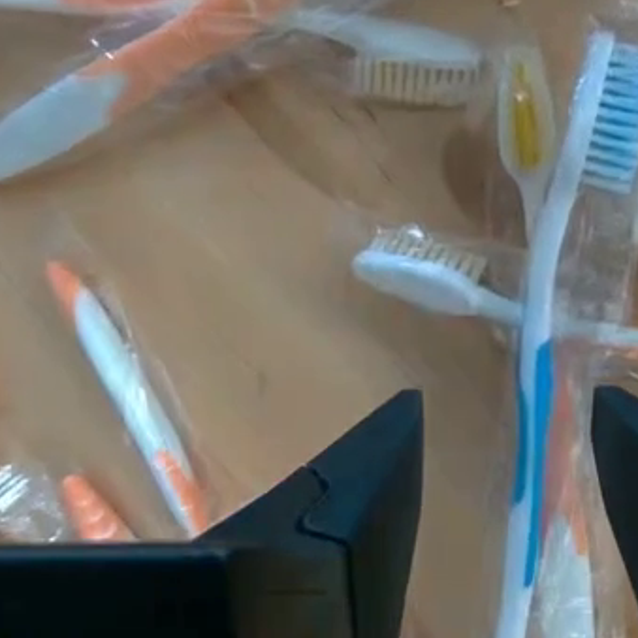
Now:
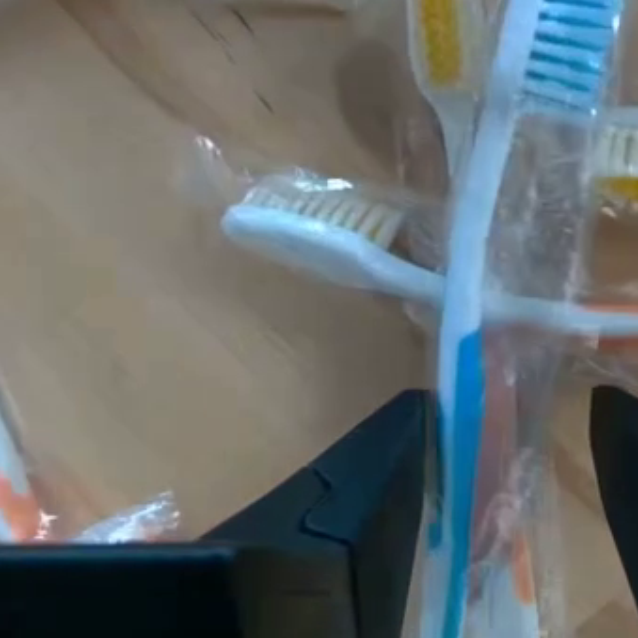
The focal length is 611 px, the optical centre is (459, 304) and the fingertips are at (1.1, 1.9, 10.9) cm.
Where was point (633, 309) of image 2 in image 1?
out of view
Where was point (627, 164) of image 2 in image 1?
out of view
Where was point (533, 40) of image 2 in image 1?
[592, 134]
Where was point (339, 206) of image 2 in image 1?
[442, 251]
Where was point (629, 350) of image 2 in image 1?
out of view
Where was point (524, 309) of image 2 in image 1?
[584, 329]
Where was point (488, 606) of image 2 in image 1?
[548, 556]
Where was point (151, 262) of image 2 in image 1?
[295, 296]
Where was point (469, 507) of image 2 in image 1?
[549, 478]
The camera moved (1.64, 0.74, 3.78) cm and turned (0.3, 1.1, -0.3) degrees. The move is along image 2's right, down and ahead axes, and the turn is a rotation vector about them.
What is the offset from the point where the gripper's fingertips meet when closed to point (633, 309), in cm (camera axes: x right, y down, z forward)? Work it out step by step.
Match in image 1: out of view, so can't triangulate
Depth ≈ 10.5 cm
Right of the camera = (x - centre x) × depth / focal length = (633 - 459) × 10.5 / 611 = 3.0 cm
Down from the camera = (y - centre y) × depth / focal length = (309 - 304) × 10.5 / 611 = 0.1 cm
Offset = (right, down, depth) - fingertips = (3.0, 0.1, 10.5) - (1.1, 1.9, 10.9) = (1.9, -1.8, -0.4) cm
If I closed now, would that point be between the fingertips? maybe
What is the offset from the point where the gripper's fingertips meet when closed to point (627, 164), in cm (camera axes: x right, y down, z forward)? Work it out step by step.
Match in image 1: out of view, so can't triangulate
Depth ≈ 10.1 cm
Right of the camera = (x - centre x) × depth / focal length = (627 - 459) × 10.1 / 611 = 2.8 cm
Down from the camera = (y - centre y) × depth / focal length = (164 - 304) × 10.1 / 611 = -2.3 cm
Offset = (right, down, depth) - fingertips = (2.8, -2.3, 10.1) - (1.1, 1.9, 10.9) = (1.7, -4.2, -0.8) cm
If I closed now, would that point be between the fingertips? no
